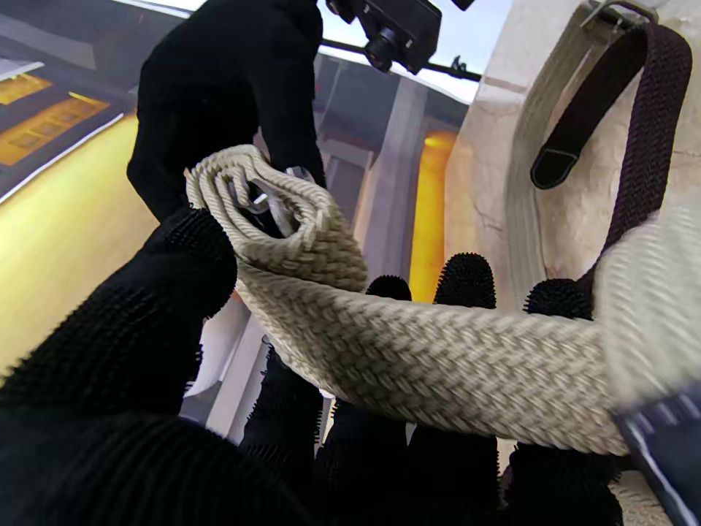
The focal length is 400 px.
the point at x=215, y=405 distance to camera:
437mm
measured distance the point at x=78, y=348 to the point at x=12, y=107:
825mm
camera-to-point at x=485, y=412 distance:
87mm
